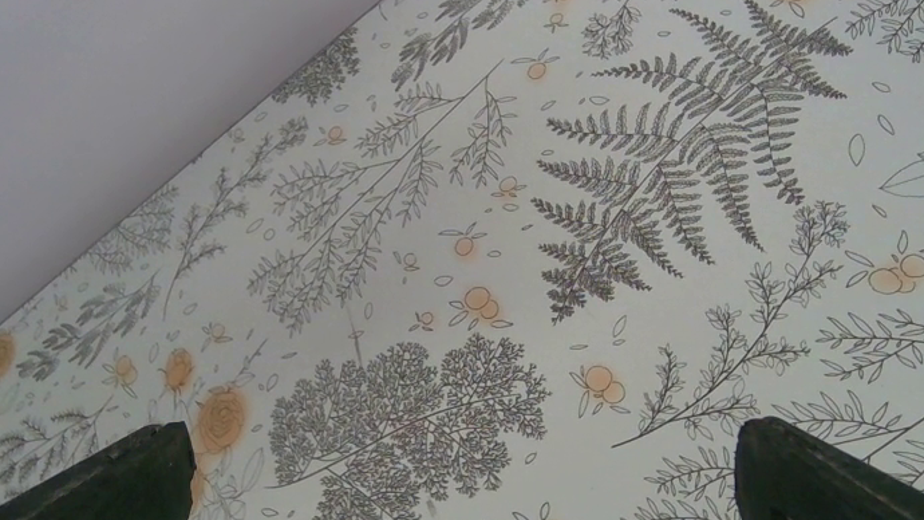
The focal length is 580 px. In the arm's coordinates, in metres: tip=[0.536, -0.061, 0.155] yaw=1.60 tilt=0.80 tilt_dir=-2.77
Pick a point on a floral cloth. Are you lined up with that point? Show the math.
Floral cloth: pixel (551, 260)
Where the gripper would land if lowered straight down: (584, 438)
Error right in the image ≈ -0.008 m
Error up in the image ≈ 0.071 m
Image right, in the arm's axes = (cos(yaw), sin(yaw)) = (cos(1.60), sin(1.60)) = (-0.029, 1.000)
Image up, in the arm's axes = (-sin(yaw), cos(yaw)) = (-1.000, -0.029)
Move = error right × image right + error up × image up = -0.008 × (-0.029, 1.000) + 0.071 × (-1.000, -0.029) = (-0.071, -0.010) m
New position = tip + move = (0.536, -0.061) + (-0.071, -0.010) = (0.465, -0.071) m
Length of the move = √((-0.071)² + (-0.010)²) = 0.072 m
Lined up (within 0.02 m)? 0.072 ≥ 0.02, so no
